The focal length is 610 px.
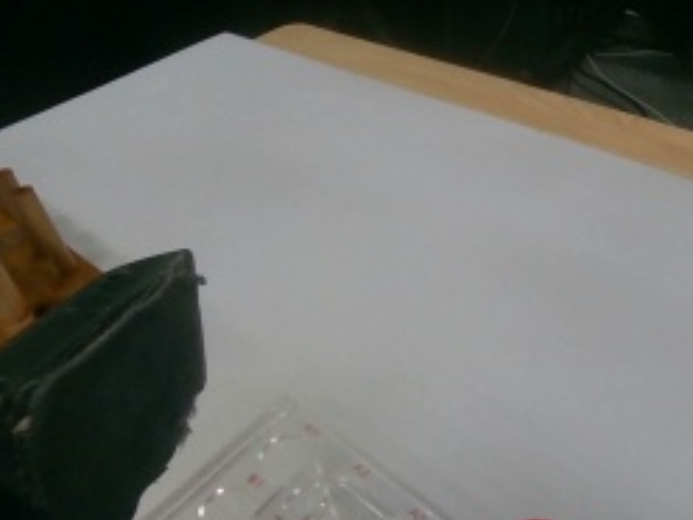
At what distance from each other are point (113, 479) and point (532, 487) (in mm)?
223

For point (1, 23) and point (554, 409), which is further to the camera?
point (1, 23)

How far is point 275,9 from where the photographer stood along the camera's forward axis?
153.7cm

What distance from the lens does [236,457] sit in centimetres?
21.0

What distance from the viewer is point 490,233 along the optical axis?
0.379 m

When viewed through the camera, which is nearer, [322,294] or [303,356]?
[303,356]

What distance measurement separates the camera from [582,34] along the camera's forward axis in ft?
5.929

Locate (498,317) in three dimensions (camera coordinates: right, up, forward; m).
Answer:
(0.084, -0.032, 0.328)

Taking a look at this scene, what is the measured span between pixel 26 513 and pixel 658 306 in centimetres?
32.2

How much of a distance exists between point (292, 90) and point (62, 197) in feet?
0.685

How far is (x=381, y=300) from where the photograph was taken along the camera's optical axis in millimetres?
352

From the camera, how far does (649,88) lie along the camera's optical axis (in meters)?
1.680

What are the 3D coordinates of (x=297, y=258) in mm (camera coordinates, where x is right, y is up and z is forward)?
(-29, 1, 391)

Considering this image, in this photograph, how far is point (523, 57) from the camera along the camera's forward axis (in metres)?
1.571

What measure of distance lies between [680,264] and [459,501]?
0.195m

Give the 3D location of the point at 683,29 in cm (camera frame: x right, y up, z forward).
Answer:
(90.5, 62.2, 150.0)

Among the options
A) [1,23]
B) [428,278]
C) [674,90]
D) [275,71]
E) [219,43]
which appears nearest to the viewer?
[428,278]

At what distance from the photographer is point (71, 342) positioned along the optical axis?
68 mm

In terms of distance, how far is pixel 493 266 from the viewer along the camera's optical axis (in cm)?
35.7

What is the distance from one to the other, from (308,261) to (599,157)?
0.735 feet

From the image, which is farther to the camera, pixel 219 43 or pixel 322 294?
pixel 219 43

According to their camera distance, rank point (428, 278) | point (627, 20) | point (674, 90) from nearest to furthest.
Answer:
point (428, 278) → point (674, 90) → point (627, 20)

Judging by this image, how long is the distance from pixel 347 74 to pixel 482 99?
5.11 inches
